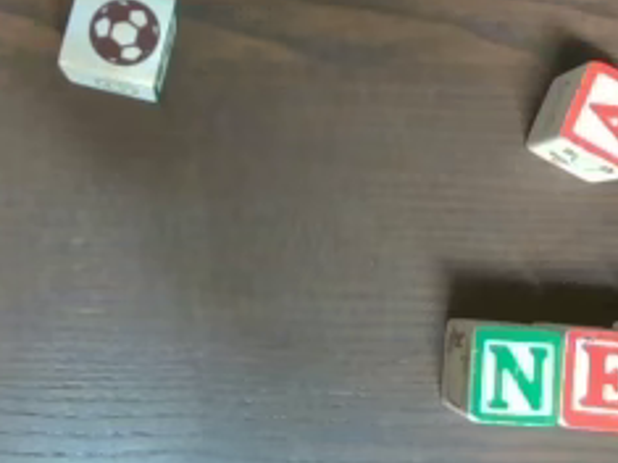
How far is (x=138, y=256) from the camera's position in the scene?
286mm

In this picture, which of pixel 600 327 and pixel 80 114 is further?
pixel 600 327

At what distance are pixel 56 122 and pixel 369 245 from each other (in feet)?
0.375

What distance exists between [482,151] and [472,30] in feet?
0.145

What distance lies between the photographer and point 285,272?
29.3 centimetres

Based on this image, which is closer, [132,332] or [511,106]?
[132,332]

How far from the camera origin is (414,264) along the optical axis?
11.77 inches

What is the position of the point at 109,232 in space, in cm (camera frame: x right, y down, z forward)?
(-6.7, 0.0, 28.5)

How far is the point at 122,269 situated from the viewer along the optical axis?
11.24 inches

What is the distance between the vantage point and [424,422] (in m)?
0.298

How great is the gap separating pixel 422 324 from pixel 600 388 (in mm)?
60

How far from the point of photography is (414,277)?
29.9cm

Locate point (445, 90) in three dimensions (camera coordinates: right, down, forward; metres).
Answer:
(0.049, -0.050, 0.303)

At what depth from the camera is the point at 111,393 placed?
284mm

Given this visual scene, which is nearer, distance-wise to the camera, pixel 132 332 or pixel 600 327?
pixel 132 332

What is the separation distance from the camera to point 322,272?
295 millimetres

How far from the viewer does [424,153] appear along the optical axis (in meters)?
0.301

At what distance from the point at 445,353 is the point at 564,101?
3.72 inches

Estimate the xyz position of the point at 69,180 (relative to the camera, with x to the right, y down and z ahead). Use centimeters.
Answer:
(-8.0, -1.7, 28.4)

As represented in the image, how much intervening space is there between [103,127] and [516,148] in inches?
5.70

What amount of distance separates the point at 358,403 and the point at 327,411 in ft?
0.036
